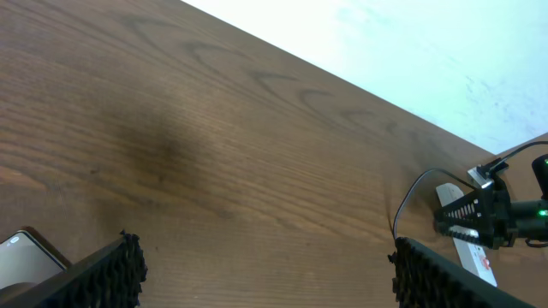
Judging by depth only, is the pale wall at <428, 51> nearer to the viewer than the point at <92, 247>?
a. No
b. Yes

a. No

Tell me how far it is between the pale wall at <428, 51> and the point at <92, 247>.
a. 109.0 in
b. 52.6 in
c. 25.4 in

c. 25.4 in

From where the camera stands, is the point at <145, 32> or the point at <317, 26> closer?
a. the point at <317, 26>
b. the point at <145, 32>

b. the point at <145, 32>

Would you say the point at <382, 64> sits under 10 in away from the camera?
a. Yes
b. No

b. No

